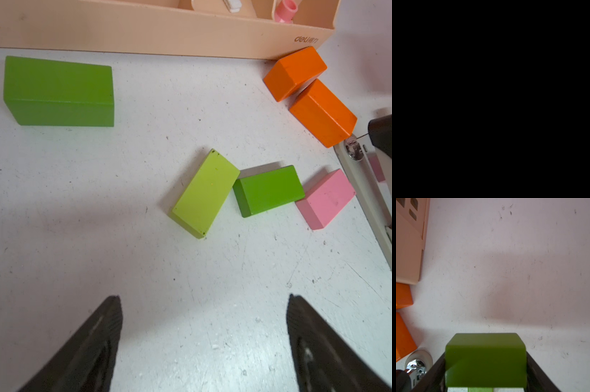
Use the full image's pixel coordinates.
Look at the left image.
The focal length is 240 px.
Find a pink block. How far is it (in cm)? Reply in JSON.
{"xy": [325, 199], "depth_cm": 21.7}
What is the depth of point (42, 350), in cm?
13.1
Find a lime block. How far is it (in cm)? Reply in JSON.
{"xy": [205, 193], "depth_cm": 17.7}
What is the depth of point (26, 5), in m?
0.146
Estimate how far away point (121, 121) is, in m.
0.186
